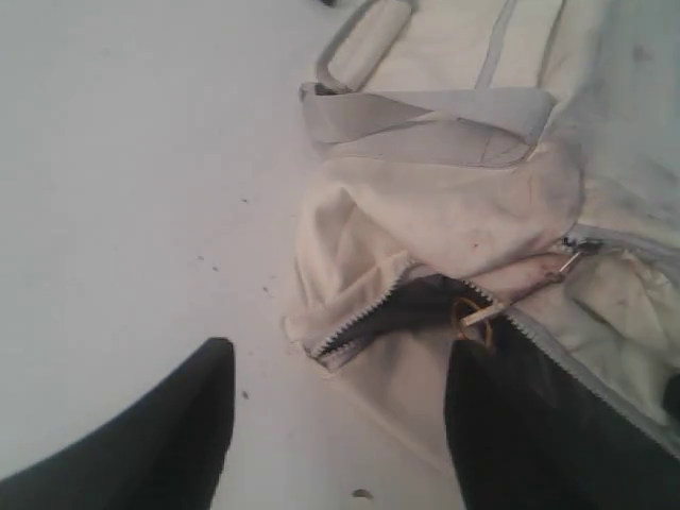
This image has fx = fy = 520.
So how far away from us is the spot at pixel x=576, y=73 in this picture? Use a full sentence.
The spot at pixel x=576, y=73 has a depth from the camera of 0.285 meters.

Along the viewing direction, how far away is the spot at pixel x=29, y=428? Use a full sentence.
From where the picture was taken, the spot at pixel x=29, y=428 is about 0.253 meters away.

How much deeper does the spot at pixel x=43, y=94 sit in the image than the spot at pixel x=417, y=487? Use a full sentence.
The front-to-back separation from the spot at pixel x=417, y=487 back to the spot at pixel x=43, y=94 is 0.052 meters.

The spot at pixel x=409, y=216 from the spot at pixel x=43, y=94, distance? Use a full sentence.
The distance separating the spot at pixel x=409, y=216 and the spot at pixel x=43, y=94 is roughly 0.254 meters.

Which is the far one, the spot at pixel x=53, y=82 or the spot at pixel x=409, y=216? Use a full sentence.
Comparing how far the spot at pixel x=53, y=82 and the spot at pixel x=409, y=216 are from the camera, the farther is the spot at pixel x=53, y=82.

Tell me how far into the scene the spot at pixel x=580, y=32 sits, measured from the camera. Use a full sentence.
The camera's distance to the spot at pixel x=580, y=32 comes out to 0.298 meters.

